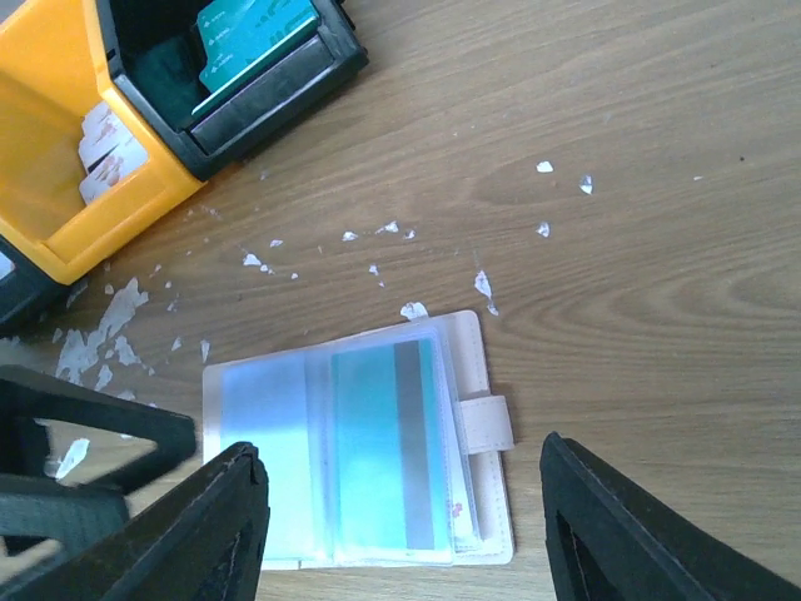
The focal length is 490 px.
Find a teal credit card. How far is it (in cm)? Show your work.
Location: (391, 493)
Edge pixels: (383, 346), (393, 560)
Apparent span = sqrt((393 - 383)^2 + (560 - 346)^2) = 214 px
Physical span ≈ 9.0 cm
Distance from the camera = focal length * physical span / apparent span = 490 * 9.0 / 214 = 20.6 cm
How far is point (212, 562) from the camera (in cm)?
7.7
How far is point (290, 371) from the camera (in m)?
0.25
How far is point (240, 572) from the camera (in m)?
0.09
